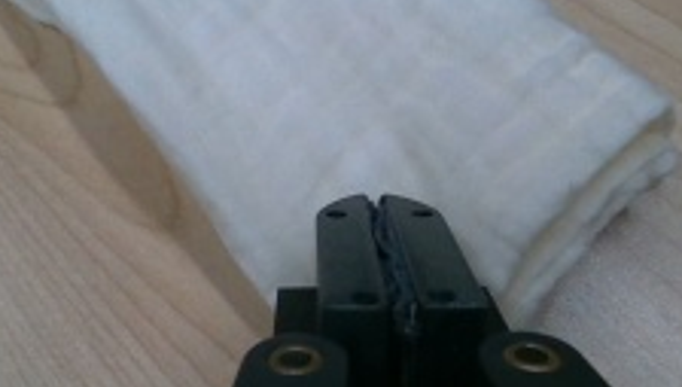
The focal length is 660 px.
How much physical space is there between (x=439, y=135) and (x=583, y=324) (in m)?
0.040

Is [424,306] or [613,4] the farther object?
[613,4]

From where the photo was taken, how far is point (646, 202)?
120 mm

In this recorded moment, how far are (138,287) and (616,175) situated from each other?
0.084 meters

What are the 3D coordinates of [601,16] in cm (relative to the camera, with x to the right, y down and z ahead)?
(5.3, -3.6, 13.7)

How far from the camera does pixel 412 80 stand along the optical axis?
11.4cm

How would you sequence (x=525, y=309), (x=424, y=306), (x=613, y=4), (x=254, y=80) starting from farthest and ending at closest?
(x=613, y=4)
(x=254, y=80)
(x=525, y=309)
(x=424, y=306)

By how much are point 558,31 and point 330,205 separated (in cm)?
5.2

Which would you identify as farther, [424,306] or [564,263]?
[564,263]

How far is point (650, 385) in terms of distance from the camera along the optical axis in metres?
0.108

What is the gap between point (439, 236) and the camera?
89mm

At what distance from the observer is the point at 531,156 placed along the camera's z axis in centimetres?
10.1

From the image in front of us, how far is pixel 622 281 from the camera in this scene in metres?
0.115

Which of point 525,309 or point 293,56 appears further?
point 293,56

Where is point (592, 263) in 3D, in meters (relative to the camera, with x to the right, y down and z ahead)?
(0.042, 0.012, 0.111)

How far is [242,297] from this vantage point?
11.0 centimetres

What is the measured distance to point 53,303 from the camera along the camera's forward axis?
116 millimetres

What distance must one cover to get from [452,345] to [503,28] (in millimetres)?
65

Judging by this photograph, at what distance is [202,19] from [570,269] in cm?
8.1

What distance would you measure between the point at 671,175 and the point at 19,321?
4.74 inches

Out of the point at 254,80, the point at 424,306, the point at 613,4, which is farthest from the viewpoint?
the point at 613,4

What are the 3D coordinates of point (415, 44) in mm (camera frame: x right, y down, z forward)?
(13, -26, 118)

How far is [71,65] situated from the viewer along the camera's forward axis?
0.136m
